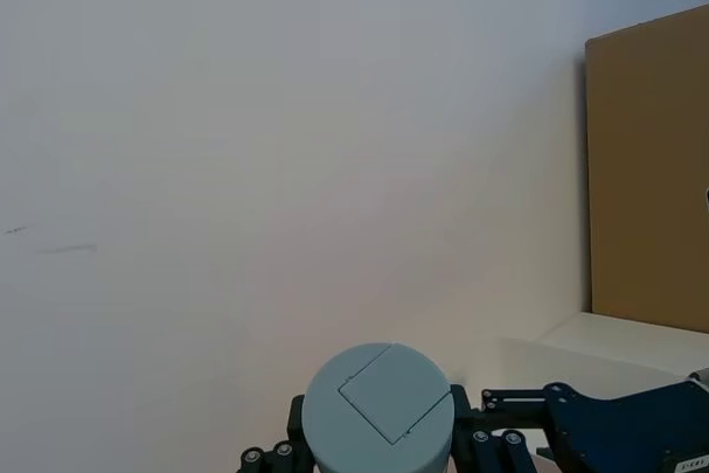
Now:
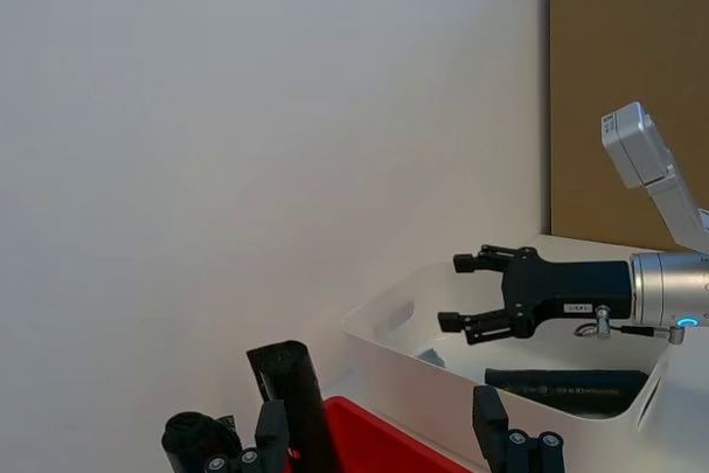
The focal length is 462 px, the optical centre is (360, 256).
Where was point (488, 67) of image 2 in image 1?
[529, 155]
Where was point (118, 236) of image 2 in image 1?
[198, 299]
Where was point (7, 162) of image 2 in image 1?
[119, 233]
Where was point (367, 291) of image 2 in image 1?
hidden
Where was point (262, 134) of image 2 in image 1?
[326, 213]
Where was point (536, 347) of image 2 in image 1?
hidden
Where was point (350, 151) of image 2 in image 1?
[402, 229]
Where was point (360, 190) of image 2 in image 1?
[409, 266]
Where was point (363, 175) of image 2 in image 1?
[413, 252]
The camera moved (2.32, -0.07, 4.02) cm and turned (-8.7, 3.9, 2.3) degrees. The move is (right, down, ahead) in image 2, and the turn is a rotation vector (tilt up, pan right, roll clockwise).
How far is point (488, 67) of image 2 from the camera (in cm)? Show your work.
Match in image 1: (529, 155)
Lens distortion: small
Without the rotation = (529, 155) rotated by (8.7, -3.9, -2.3) degrees = (495, 75)
Parallax in y = 75 - 67 = 8 px, too small to triangulate
Depth by eye: about 74.5 cm
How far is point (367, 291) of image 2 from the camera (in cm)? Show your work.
Match in image 1: hidden, so can't triangulate
Depth by eye: about 63.1 cm
